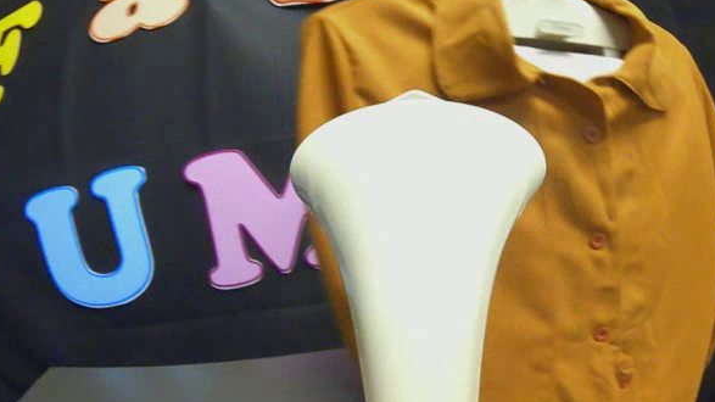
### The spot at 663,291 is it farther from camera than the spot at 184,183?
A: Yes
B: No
B

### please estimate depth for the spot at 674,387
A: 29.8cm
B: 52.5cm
A

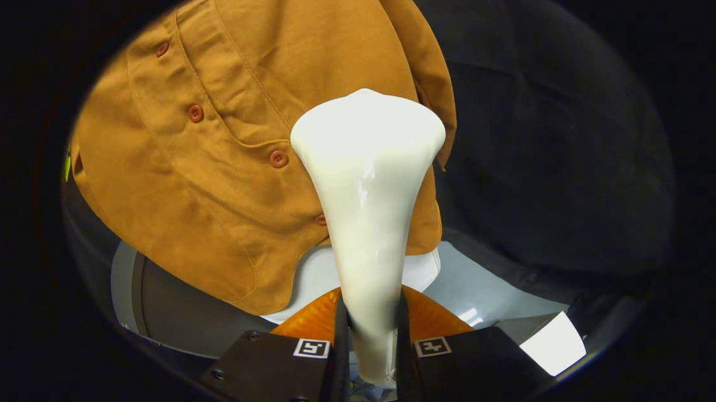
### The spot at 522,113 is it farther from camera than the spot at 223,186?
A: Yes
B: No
A

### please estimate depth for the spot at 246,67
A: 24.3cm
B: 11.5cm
B

